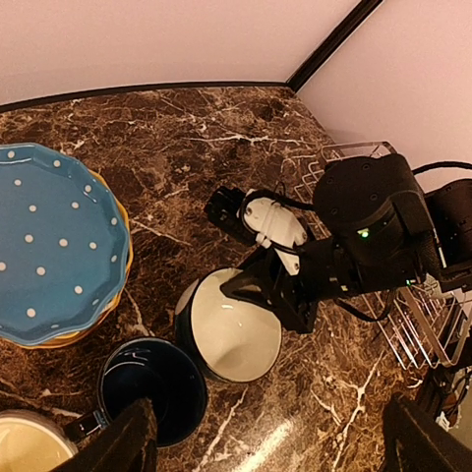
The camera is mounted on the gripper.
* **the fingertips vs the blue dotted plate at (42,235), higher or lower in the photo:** lower
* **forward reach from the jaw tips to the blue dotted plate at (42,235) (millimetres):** 170
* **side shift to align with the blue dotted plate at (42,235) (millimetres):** 198 left
